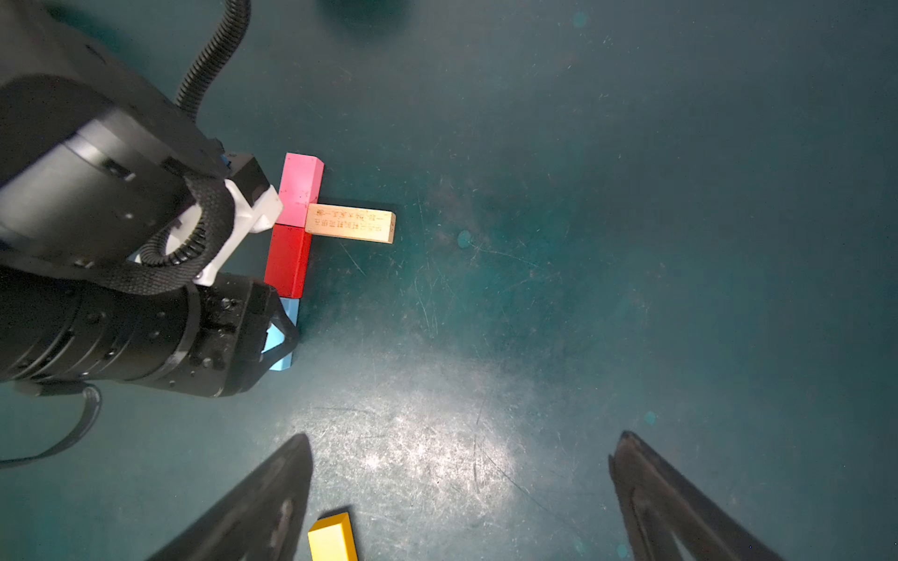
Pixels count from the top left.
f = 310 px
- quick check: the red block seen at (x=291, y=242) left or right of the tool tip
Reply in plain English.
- Left, judging by the image.
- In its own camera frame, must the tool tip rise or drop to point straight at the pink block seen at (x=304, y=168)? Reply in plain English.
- Should be up.
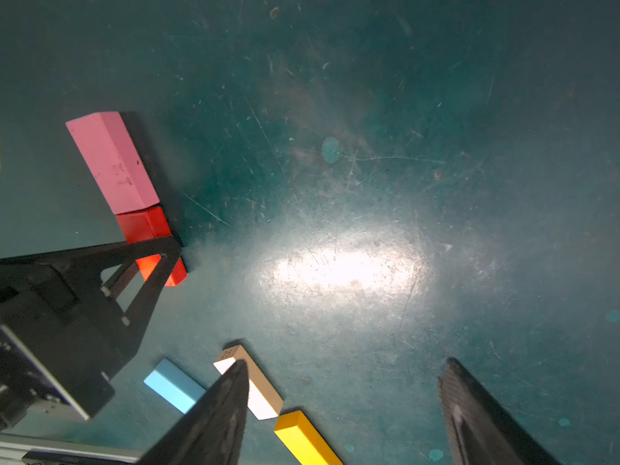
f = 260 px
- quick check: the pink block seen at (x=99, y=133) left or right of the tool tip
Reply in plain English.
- Left, judging by the image.
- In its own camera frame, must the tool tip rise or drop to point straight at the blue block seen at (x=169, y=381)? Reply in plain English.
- Should be down.
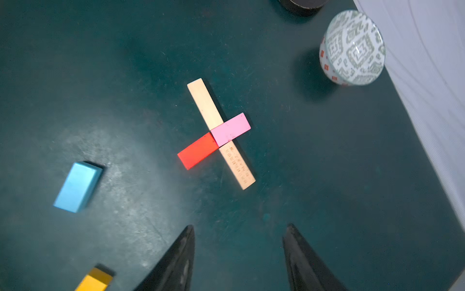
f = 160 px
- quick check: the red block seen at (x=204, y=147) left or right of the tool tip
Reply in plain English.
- Left, judging by the image.
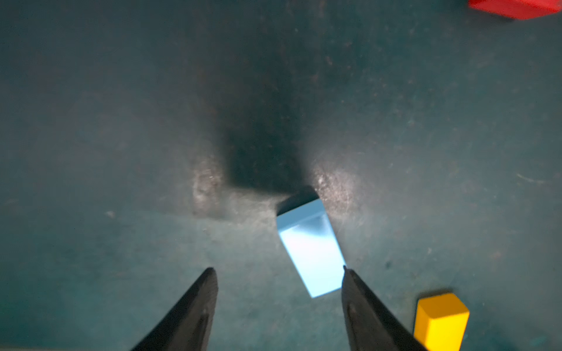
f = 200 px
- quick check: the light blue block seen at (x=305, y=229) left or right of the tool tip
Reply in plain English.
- Right, judging by the image.
